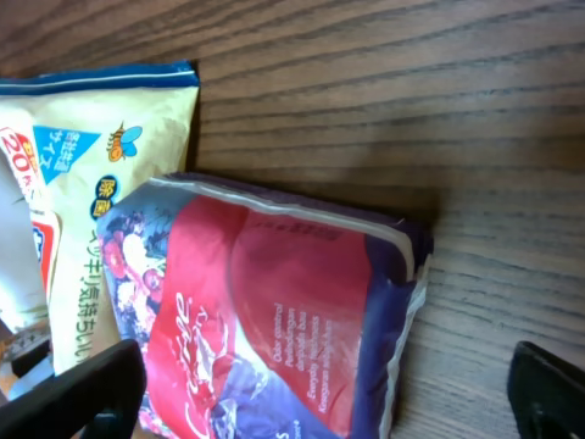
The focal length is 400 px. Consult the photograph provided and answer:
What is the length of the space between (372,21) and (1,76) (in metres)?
0.238

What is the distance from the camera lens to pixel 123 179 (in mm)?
169

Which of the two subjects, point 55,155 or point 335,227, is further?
point 55,155

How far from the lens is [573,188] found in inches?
4.65

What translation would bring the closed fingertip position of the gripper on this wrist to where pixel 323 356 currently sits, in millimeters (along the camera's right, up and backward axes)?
(2, -7, -24)

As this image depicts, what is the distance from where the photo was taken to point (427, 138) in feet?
0.447

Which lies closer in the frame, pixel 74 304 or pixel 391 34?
pixel 391 34

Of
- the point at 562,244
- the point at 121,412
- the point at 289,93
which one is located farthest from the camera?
the point at 289,93

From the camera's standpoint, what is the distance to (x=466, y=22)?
4.64 inches

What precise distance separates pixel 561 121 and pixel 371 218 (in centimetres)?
6.7

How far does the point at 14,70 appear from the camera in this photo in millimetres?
245

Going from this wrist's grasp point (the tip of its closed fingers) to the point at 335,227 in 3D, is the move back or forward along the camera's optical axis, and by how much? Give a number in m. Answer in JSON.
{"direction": "forward", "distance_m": 0.033}

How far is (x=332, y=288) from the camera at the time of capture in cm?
11.4

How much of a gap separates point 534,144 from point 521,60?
0.026 m

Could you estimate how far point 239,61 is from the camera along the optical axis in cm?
16.4

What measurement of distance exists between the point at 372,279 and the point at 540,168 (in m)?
0.067

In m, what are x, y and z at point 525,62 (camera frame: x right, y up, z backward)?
(0.071, 0.047, -0.113)

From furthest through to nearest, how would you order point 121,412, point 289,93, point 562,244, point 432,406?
1. point 432,406
2. point 289,93
3. point 562,244
4. point 121,412

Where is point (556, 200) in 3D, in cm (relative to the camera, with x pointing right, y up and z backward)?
(8.6, 0.6, -12.2)

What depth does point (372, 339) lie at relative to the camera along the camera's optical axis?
11.3 centimetres

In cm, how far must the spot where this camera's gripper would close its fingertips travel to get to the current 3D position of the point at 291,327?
2.7

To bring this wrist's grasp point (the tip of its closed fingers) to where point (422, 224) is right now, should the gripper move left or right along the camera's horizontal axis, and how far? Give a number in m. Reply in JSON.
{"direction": "right", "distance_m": 0.041}

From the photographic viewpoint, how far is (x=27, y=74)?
240mm

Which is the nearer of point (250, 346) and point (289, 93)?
point (250, 346)

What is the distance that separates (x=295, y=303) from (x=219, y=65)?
0.108 metres

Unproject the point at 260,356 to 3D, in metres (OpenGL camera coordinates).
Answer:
(-0.010, -0.045, -0.130)

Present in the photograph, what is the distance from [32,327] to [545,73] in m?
0.286
